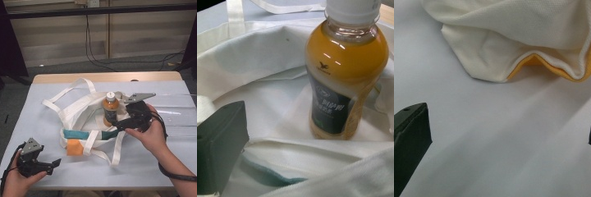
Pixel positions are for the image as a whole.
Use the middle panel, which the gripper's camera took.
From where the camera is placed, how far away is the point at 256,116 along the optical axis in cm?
24.3

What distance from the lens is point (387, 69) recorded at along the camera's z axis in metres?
0.17

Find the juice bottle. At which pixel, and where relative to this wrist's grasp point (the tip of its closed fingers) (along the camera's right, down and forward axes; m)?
[345,77], offset (0.018, -0.020, 0.001)

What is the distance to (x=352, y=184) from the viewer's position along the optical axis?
101 mm

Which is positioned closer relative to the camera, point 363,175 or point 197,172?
point 197,172

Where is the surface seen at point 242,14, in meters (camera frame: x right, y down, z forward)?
(-0.081, -0.129, 0.277)

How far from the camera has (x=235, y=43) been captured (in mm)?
204

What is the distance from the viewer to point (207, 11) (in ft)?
1.32

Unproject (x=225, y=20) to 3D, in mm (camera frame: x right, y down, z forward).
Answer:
(-146, -162, 379)

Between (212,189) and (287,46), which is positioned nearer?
(212,189)

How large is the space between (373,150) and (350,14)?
9.8cm

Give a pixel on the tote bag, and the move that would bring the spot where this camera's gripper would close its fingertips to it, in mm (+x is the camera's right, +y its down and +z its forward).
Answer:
[253, 61], offset (-67, -53, 118)

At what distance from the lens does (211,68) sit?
0.22m

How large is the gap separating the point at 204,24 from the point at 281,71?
23.2 centimetres

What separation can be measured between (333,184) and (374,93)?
6.49 inches

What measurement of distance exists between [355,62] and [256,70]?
6.28 inches

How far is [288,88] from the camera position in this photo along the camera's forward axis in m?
0.26

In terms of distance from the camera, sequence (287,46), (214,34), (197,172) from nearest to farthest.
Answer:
(197,172), (287,46), (214,34)

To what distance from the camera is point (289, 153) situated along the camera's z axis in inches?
6.12
